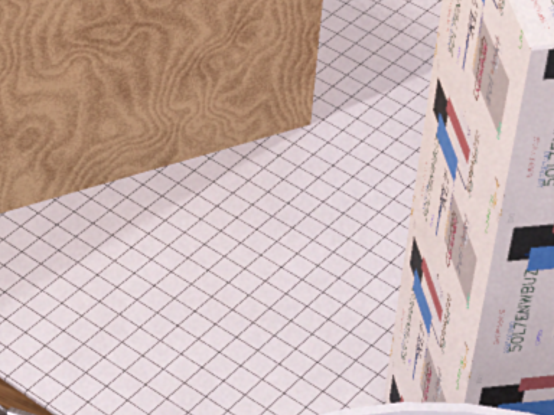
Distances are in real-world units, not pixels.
the spot at (x=126, y=281) / the spot at (x=344, y=29) distance:
17.9 centimetres
estimated 3D distance, the spot at (x=537, y=316) to the spot at (x=471, y=56):
7.9 centimetres
closer to viewer the spot at (x=534, y=120) vs the spot at (x=126, y=281):
the spot at (x=534, y=120)
line length the spot at (x=32, y=33) to the spot at (x=332, y=260):
14.4 centimetres
depth reading for the spot at (x=344, y=29):
87.2 centimetres
